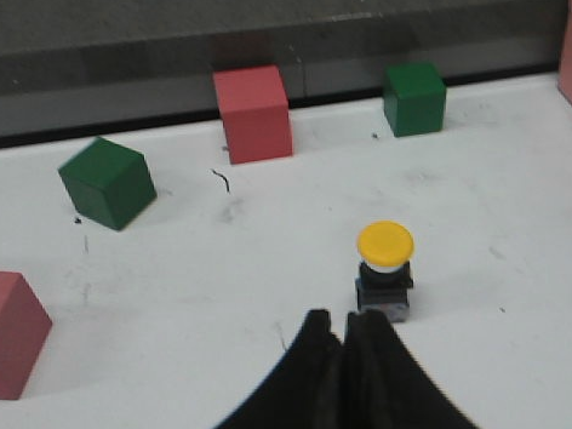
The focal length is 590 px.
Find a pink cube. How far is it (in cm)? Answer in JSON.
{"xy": [7, 324], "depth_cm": 38.0}
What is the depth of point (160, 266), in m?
0.47
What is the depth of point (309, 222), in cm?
50.7
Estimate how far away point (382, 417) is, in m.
0.08
